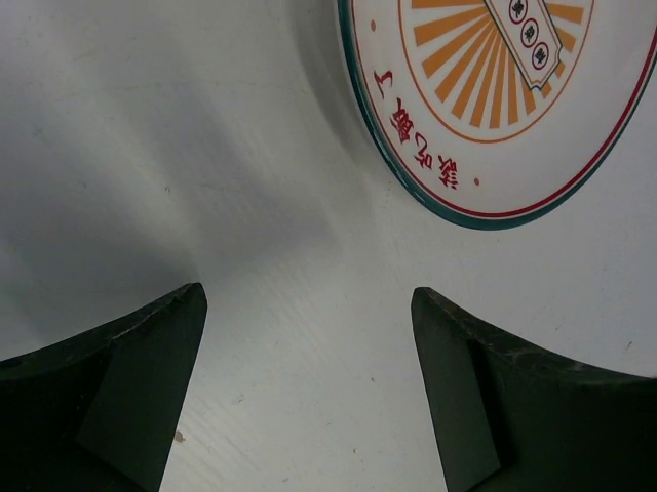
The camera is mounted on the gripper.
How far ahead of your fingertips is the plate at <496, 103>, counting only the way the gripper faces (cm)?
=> Close to 9.7 centimetres.
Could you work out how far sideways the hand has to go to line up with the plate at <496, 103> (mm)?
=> Maybe 89 millimetres right.
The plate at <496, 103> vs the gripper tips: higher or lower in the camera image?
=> In the camera image, the plate at <496, 103> appears higher than the gripper tips.
